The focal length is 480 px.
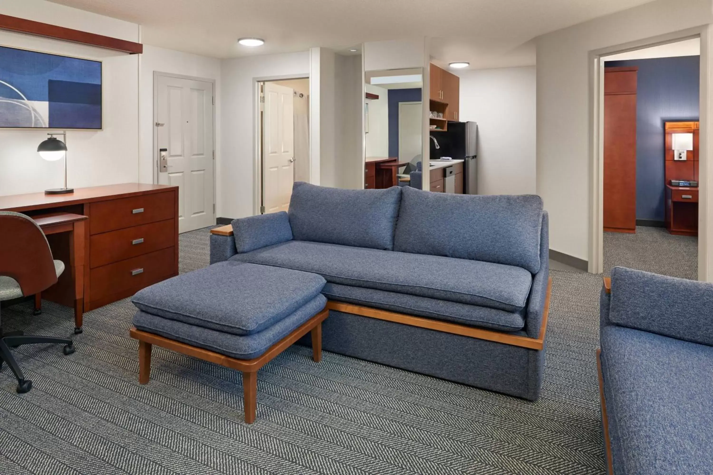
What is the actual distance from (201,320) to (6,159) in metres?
2.65

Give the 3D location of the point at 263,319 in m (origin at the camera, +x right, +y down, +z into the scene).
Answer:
(-0.37, 0.33, 1.93)

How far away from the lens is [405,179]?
569 cm

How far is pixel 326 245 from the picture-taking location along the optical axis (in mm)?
3012

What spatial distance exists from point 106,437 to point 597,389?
2100mm

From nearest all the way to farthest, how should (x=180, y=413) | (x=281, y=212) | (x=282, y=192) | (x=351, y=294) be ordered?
(x=180, y=413), (x=351, y=294), (x=281, y=212), (x=282, y=192)

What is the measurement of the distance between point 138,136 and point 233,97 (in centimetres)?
213

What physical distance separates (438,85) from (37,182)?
4.38 m

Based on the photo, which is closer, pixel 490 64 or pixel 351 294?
pixel 351 294

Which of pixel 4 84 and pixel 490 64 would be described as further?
pixel 490 64

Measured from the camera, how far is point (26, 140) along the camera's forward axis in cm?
364

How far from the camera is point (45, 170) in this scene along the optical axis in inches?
150

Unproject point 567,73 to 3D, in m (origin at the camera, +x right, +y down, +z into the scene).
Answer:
(1.97, -1.53, 4.50)

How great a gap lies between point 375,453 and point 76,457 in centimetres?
107

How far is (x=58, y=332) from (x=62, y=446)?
131cm

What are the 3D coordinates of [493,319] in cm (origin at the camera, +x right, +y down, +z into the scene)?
(60, 36, 211)

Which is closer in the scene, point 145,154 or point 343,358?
point 343,358

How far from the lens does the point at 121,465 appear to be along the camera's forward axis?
5.48 feet

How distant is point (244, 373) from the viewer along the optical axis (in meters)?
1.90

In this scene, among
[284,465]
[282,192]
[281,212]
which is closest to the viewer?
[284,465]

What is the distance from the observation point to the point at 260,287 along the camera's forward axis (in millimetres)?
2191

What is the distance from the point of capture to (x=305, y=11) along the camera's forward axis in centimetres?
406

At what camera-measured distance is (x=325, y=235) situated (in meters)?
3.10
